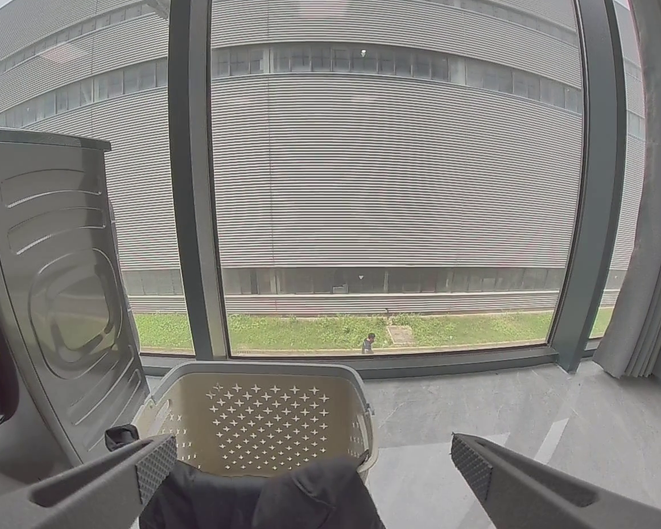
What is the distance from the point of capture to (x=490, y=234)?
103.6cm

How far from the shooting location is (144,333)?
3.379ft

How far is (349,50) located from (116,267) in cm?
93.3

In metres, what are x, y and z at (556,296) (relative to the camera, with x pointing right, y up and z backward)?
(1.009, -0.122, -1.139)

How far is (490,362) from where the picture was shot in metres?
1.097

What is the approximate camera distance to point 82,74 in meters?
0.747

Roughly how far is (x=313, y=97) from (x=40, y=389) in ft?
3.338

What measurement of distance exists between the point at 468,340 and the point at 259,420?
0.930 m

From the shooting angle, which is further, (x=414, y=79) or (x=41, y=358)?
(x=414, y=79)

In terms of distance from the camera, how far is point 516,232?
104.3cm

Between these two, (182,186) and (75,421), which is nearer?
(75,421)

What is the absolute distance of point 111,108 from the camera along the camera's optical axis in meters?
0.796

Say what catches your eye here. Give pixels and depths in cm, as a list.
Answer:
- basket (271, 410): 57.1 cm

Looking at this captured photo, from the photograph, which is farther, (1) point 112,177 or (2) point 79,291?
(1) point 112,177

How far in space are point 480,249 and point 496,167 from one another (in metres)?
0.301

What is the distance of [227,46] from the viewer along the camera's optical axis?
78.7 centimetres

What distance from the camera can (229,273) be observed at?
996mm

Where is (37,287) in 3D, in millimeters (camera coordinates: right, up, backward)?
(-531, -31, -387)
